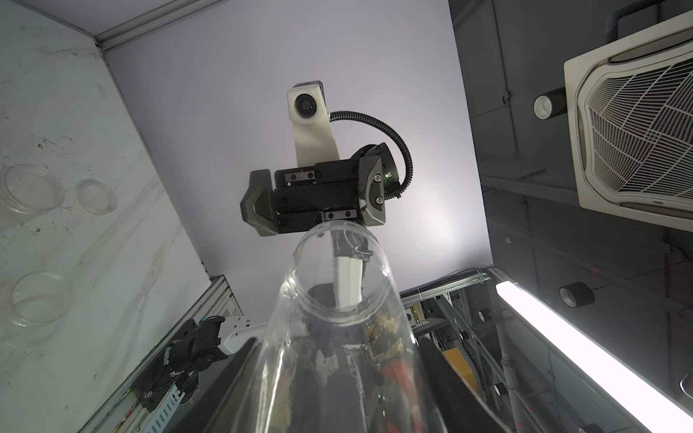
the spot at pixel (344, 213) distance from viewpoint: 28.0 centimetres
the spot at pixel (249, 202)-the spot at pixel (496, 275) closer to camera: the spot at pixel (249, 202)
range to the spot at pixel (572, 286): 203.0 centimetres
the spot at pixel (465, 269) depth from viewpoint: 88.4 centimetres
the spot at pixel (135, 46) → the spot at pixel (136, 327) length: 72.0 centimetres
